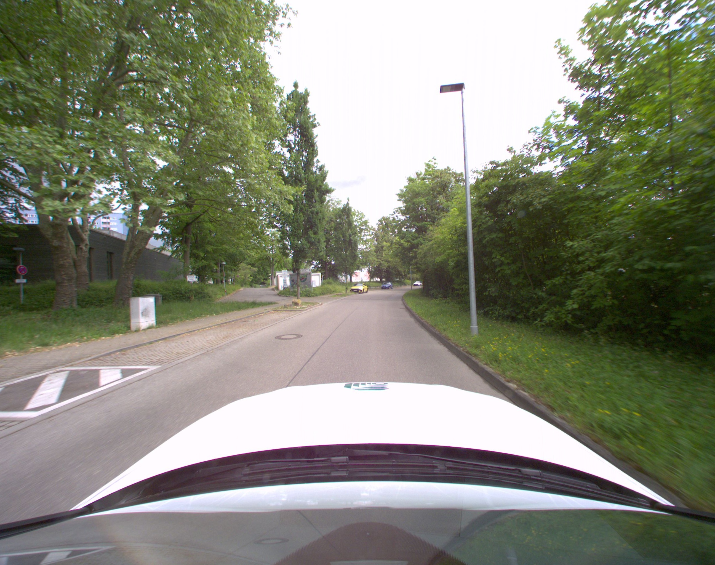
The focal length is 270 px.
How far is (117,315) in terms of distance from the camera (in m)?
12.0

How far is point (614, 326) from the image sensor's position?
5683 mm

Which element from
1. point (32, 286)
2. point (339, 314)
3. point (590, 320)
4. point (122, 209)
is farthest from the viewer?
point (32, 286)

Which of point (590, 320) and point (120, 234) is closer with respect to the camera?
point (590, 320)

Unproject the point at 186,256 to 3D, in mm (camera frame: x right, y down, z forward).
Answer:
(-18031, -2404, 27360)

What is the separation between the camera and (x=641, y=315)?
5010 mm

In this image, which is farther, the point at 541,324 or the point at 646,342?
the point at 541,324

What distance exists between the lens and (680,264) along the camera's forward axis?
3.94m

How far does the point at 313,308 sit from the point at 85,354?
35.5 ft

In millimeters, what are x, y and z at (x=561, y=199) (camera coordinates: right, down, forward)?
(3988, -1617, 5372)

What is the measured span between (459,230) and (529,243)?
7.44ft

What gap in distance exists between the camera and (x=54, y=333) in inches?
290

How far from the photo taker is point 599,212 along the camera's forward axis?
7.22 m

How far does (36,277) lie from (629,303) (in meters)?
35.6

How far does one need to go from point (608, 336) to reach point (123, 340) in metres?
11.9

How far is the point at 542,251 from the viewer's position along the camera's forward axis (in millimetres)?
6985

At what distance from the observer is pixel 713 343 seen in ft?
12.8

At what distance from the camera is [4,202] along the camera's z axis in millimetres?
19448

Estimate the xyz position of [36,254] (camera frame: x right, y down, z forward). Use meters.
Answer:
(-26.41, -2.11, 21.68)

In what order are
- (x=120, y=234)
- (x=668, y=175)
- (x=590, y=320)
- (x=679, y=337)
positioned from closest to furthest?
(x=668, y=175)
(x=679, y=337)
(x=590, y=320)
(x=120, y=234)

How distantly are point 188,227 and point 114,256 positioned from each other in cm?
817

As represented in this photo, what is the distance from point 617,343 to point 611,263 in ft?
5.02
